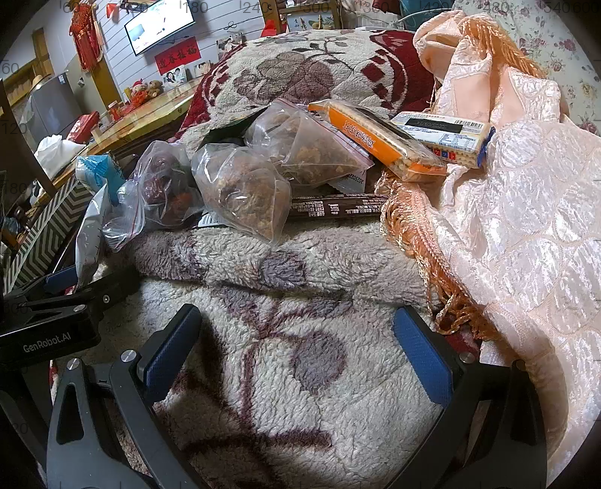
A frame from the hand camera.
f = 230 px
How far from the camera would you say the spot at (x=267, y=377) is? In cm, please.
9 cm
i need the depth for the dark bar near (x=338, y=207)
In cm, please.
13 cm
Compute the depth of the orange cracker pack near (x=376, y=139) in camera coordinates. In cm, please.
14 cm
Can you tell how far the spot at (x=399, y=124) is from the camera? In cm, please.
19 cm
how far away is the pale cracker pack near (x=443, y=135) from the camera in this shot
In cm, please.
15 cm
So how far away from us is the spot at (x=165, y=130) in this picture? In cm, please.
45 cm
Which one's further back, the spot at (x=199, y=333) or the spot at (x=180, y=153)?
The spot at (x=180, y=153)
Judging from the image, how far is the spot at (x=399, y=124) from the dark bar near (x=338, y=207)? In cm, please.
14 cm
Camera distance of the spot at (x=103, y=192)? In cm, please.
11 cm
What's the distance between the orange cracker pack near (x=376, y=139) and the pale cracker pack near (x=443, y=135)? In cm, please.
7 cm
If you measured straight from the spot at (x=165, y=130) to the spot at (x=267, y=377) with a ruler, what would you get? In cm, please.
59 cm
